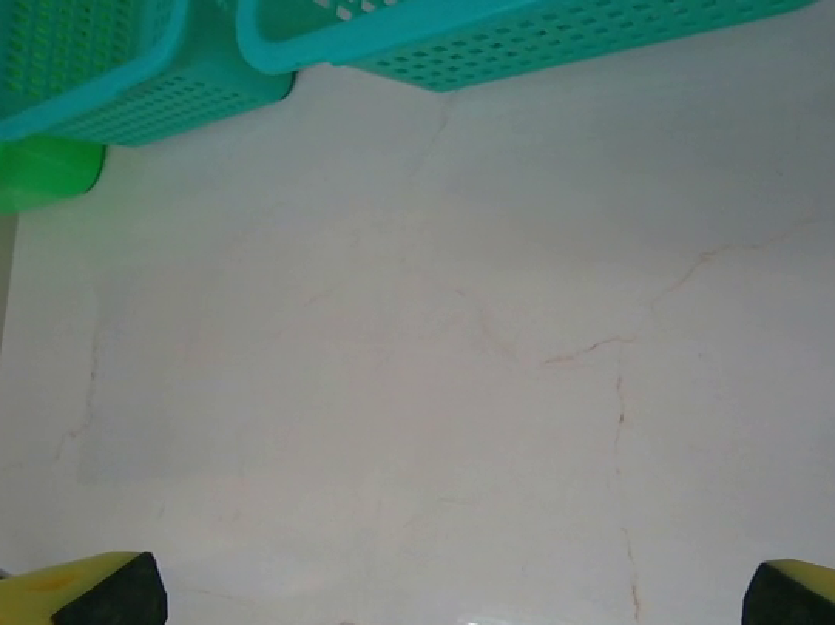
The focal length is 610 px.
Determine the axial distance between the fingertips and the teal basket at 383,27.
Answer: 18.6 cm more.
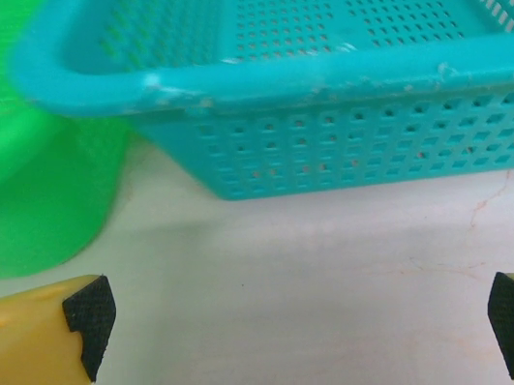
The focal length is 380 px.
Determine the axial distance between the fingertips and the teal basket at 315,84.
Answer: 2.2 cm more.
